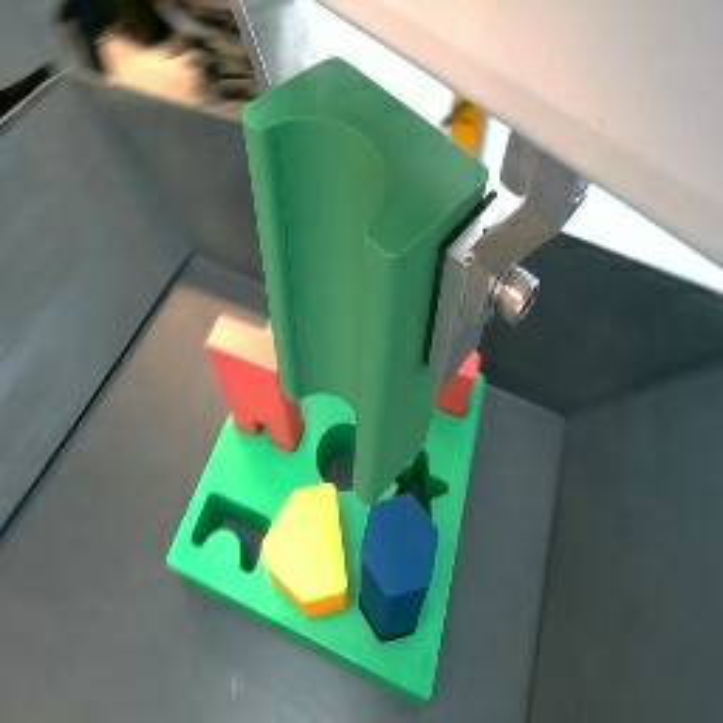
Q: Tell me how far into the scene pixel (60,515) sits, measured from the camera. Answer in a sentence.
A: It's about 0.440 meters away.
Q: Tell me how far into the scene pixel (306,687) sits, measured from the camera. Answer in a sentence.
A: It's about 0.372 meters away.
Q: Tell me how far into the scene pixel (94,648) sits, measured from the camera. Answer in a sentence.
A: It's about 0.387 meters away.
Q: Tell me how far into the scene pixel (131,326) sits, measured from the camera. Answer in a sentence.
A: It's about 0.532 meters away.
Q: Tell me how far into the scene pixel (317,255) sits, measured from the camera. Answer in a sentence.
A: It's about 0.154 meters away.
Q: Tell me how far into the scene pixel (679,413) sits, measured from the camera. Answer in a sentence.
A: It's about 0.387 meters away.
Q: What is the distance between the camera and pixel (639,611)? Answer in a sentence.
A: Its depth is about 0.334 meters.
